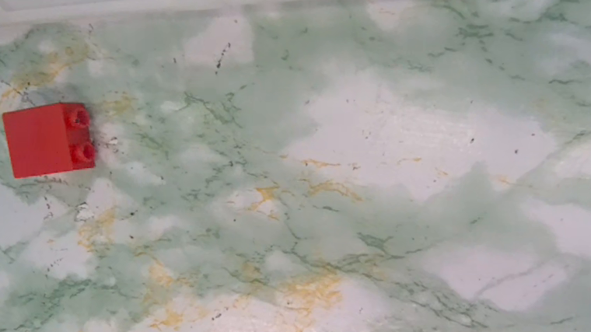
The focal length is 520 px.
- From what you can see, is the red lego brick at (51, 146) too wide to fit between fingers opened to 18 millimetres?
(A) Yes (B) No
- A
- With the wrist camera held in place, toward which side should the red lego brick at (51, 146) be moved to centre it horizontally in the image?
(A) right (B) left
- A
